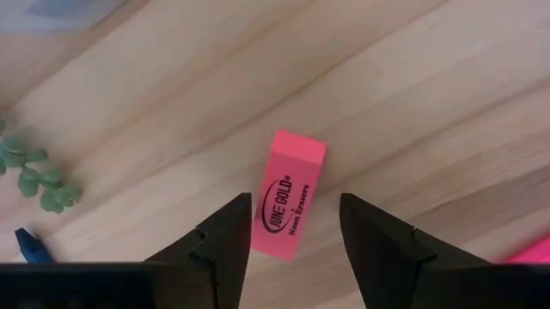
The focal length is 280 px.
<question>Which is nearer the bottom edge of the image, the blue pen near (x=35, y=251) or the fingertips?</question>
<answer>The blue pen near (x=35, y=251)</answer>
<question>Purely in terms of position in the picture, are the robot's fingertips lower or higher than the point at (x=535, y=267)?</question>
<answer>Higher</answer>
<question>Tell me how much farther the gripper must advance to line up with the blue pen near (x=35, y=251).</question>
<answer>Approximately 0.017 m</answer>
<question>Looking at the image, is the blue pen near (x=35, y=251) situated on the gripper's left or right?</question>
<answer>Left</answer>
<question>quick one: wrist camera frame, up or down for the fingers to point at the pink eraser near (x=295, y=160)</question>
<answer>Up</answer>
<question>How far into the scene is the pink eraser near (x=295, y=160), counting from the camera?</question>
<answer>Approximately 0.104 m</answer>
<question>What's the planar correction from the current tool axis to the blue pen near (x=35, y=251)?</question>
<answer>Left 0.130 m, down 0.038 m</answer>
